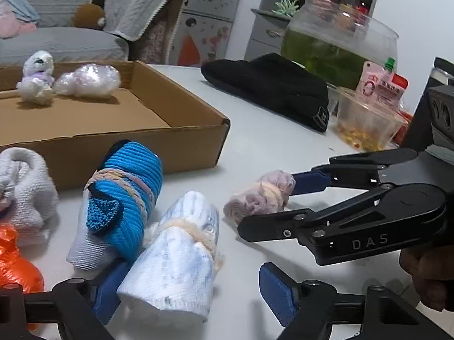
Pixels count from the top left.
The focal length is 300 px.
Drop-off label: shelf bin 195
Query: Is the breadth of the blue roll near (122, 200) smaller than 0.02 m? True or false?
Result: false
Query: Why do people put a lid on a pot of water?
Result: A lid traps heat so the water boils faster.
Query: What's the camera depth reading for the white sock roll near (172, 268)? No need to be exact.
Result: About 0.13 m.
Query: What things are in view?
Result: Tied cloth rolls, an open cardboard box, black grippers, a black cloth item, a clear plastic tub and a large clear container of greenish liquid.
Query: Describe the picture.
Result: Black robot grippers with blue tips work at a white table holding tied cloth rolls and an open cardboard box.
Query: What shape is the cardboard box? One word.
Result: Rectangular
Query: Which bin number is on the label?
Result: Bin 195
